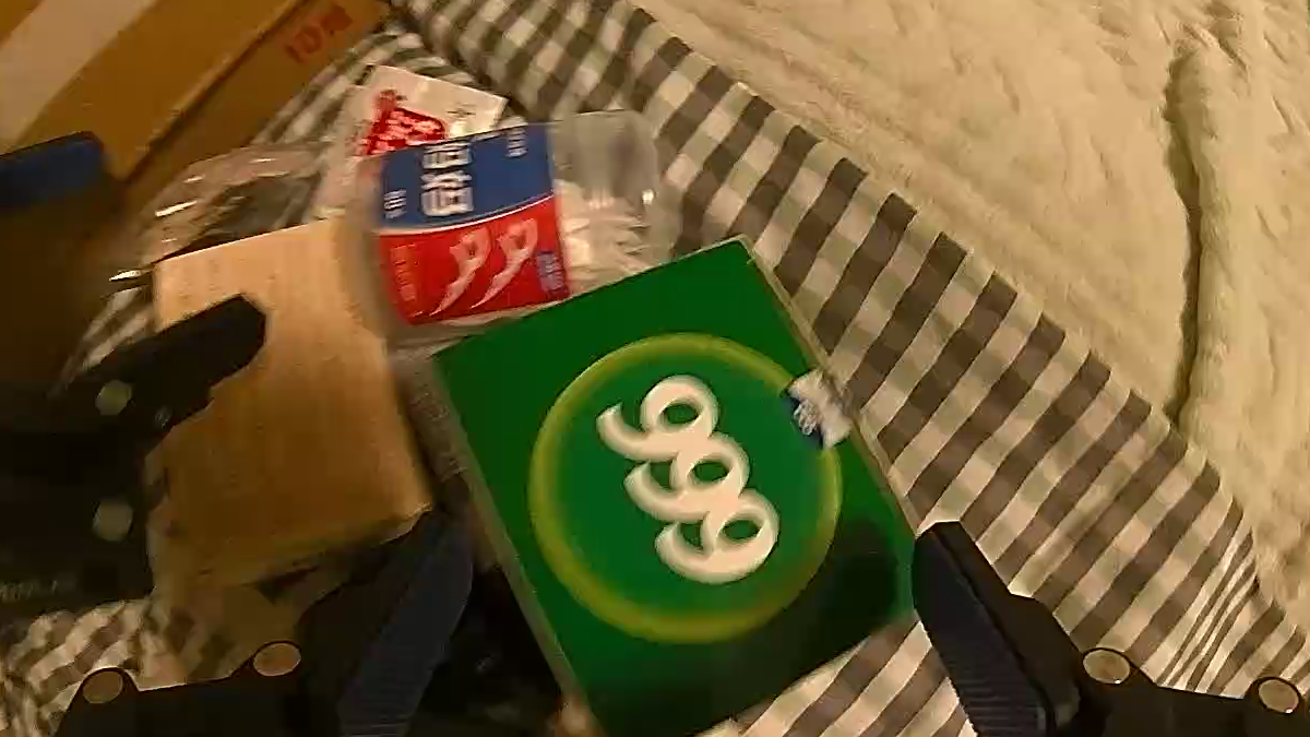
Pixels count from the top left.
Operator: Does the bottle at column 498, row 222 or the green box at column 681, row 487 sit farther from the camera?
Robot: the bottle
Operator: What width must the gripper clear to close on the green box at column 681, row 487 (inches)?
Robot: about 3.1 in
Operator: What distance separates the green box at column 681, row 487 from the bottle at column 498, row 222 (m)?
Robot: about 0.100 m
